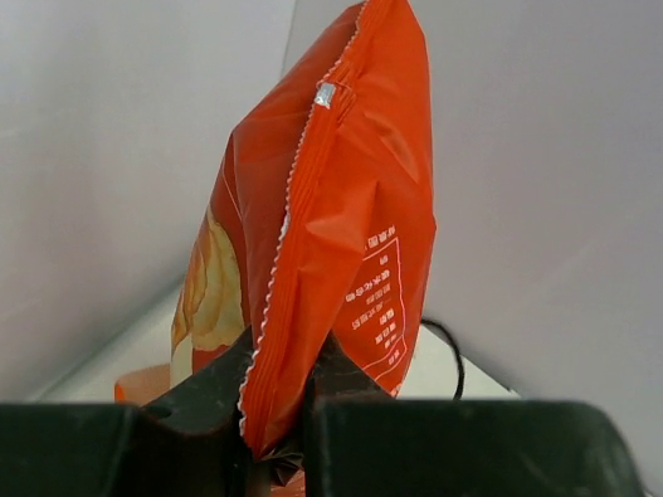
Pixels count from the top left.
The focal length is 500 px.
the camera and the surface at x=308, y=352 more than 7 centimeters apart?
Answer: yes
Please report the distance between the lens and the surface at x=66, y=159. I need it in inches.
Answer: 14.8 inches.
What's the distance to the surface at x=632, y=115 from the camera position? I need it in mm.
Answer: 405 millimeters.
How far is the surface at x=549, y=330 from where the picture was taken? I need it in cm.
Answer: Roughly 58.7 centimeters from the viewpoint.
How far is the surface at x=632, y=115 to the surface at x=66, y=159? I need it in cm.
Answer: roughly 44.8 centimeters
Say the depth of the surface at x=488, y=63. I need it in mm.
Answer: It's about 445 millimeters away.
